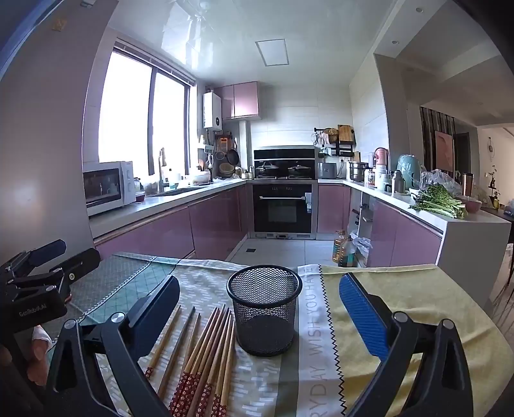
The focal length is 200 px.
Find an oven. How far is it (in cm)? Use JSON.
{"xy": [283, 208], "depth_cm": 253.1}
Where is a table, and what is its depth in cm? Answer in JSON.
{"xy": [418, 305], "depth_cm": 24.6}
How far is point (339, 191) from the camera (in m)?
2.30
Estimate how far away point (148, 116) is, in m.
1.55
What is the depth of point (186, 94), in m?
2.12
